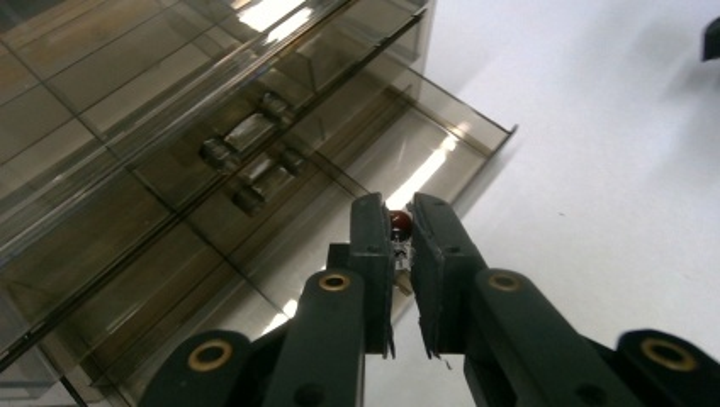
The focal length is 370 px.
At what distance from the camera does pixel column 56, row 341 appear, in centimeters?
Roughly 12.2cm from the viewpoint.
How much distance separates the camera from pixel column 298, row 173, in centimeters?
Looks like 15.8cm.
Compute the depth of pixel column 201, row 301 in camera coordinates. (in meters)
It's about 0.183m away.
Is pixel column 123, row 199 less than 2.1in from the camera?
no
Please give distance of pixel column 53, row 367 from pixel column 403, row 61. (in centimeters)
About 19.8cm apart.
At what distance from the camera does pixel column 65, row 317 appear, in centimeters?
Depth: 11.9cm.
